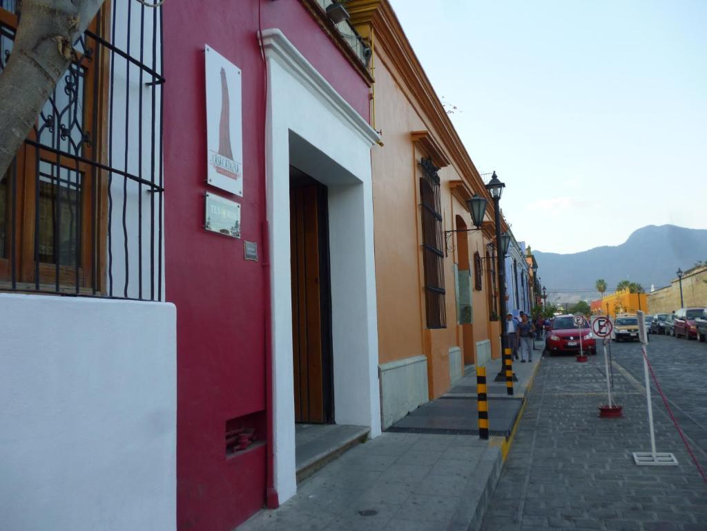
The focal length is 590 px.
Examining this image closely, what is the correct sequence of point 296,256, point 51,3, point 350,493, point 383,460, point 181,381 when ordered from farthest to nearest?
point 296,256 → point 383,460 → point 350,493 → point 181,381 → point 51,3

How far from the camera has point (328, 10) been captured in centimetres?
720

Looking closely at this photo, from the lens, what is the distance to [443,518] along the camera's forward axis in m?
4.50

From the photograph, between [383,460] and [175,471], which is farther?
[383,460]

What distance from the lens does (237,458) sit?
4465 millimetres

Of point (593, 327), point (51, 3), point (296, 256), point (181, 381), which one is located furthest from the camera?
point (593, 327)

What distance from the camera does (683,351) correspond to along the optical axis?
76.4 ft

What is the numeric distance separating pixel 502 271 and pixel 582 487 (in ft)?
25.8

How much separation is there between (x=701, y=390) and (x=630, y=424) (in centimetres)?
460

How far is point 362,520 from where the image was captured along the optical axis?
4.51 m

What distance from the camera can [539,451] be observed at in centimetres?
736

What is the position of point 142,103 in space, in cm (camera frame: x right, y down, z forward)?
(-134, -103, 375)

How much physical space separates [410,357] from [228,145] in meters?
5.85

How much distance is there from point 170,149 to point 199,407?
5.79 ft

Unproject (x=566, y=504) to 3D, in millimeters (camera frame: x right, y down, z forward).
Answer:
(1893, 2121, 5254)

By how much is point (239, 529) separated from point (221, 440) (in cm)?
70

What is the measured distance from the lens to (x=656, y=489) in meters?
5.55

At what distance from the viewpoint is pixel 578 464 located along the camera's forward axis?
6.58 metres

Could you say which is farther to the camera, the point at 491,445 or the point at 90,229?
the point at 491,445

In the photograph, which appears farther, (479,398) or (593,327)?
(593,327)

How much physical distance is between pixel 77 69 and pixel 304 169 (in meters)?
4.05

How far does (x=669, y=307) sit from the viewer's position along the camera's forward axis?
63.5 m

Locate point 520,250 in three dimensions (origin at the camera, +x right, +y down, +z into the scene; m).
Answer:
(11.58, -1.03, 40.88)
